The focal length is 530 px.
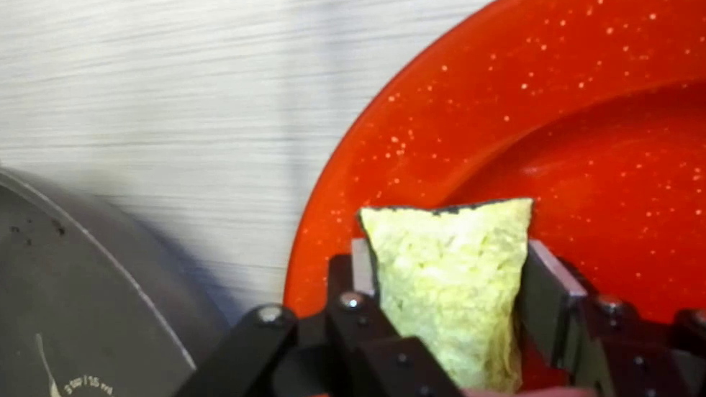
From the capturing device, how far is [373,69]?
181 mm

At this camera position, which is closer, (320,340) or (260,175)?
(320,340)

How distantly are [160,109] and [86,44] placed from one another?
0.050m

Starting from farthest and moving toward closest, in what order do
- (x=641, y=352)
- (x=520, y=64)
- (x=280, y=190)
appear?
(x=280, y=190)
(x=520, y=64)
(x=641, y=352)

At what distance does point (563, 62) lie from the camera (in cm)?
13.6

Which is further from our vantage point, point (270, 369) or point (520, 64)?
point (520, 64)

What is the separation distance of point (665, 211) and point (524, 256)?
1.60 inches

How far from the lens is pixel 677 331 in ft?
0.393

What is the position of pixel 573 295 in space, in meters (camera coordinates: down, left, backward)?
(0.024, -0.055, -0.132)

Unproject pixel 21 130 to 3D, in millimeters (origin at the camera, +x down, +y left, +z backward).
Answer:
(-35, 172, -272)

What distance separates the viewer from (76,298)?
28.4cm

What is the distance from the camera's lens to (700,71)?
0.423ft

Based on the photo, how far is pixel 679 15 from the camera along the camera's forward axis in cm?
12.5

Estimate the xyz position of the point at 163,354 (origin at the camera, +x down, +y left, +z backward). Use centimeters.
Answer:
(7.9, 9.5, -26.2)

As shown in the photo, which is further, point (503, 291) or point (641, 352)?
point (503, 291)

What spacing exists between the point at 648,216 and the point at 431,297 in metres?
0.066

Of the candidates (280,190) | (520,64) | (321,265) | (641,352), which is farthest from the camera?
(280,190)

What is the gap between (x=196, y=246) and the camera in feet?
0.774

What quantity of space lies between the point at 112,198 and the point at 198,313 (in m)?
0.091

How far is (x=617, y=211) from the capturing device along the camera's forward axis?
0.156 meters

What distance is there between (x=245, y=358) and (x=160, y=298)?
95mm

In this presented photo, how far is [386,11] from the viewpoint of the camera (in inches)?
6.86
